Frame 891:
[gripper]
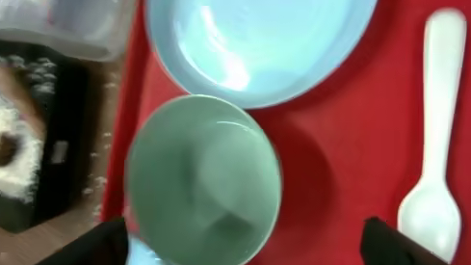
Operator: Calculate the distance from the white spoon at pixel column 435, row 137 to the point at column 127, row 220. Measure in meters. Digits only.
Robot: 0.257
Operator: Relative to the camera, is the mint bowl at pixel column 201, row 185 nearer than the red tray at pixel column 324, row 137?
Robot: no
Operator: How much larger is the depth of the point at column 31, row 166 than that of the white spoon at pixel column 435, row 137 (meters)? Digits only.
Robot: 0.173
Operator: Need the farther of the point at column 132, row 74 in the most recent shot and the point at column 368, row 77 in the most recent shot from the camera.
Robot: point at column 132, row 74 in the most recent shot
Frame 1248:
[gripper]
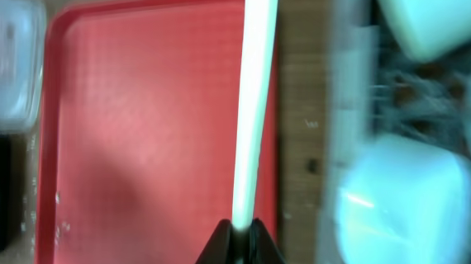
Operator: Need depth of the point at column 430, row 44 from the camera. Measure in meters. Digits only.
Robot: 0.200
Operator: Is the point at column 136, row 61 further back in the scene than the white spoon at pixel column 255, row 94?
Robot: yes
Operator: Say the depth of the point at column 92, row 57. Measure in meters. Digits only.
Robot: 0.356
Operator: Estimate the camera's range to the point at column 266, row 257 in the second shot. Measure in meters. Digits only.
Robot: 0.064
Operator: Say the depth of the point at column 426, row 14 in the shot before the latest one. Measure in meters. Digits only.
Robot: 0.192
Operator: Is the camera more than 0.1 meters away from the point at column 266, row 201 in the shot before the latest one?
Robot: yes
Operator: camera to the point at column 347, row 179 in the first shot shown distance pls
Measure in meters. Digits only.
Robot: 0.212
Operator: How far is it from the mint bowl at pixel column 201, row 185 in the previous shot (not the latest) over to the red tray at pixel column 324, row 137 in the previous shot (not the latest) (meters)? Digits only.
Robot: 0.107
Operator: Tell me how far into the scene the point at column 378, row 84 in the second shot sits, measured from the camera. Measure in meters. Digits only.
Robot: 0.268
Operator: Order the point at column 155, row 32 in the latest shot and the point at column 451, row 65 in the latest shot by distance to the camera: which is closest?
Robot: point at column 451, row 65 in the latest shot
